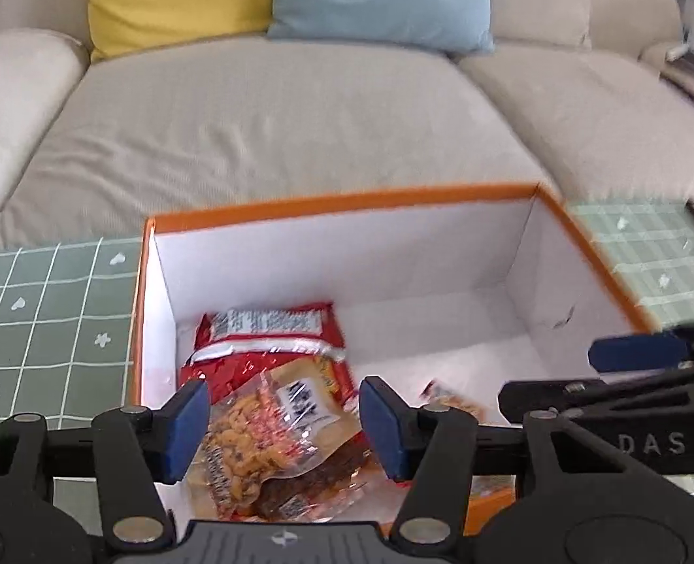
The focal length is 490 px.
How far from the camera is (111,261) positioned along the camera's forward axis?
1.385 ft

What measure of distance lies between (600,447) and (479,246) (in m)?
0.318

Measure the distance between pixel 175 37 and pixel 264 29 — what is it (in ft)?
0.581

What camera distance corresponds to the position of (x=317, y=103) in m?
0.651

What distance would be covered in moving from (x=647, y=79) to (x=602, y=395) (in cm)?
114.9

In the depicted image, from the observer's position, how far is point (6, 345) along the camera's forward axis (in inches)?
13.43

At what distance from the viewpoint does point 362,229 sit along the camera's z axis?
1.138ft

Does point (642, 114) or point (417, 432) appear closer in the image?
point (417, 432)

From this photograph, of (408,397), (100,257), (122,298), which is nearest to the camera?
(408,397)

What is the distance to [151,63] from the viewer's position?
0.759 meters

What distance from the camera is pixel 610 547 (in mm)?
54

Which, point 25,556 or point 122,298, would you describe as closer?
point 25,556

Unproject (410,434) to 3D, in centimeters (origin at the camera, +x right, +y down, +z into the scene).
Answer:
(1.5, 3.4, 10.4)

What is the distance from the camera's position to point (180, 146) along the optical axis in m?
0.557

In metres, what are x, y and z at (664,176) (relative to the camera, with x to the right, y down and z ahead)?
(0.500, -0.157, 0.631)

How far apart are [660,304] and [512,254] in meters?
0.199

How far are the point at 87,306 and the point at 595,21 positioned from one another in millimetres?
1345

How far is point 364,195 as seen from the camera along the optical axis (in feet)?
1.072

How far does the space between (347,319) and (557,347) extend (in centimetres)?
17.2

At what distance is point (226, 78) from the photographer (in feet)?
2.300

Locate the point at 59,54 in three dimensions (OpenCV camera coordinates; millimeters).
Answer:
(-556, -455, 766)

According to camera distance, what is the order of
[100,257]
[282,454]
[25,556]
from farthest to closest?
1. [100,257]
2. [282,454]
3. [25,556]

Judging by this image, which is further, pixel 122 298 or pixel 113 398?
pixel 122 298
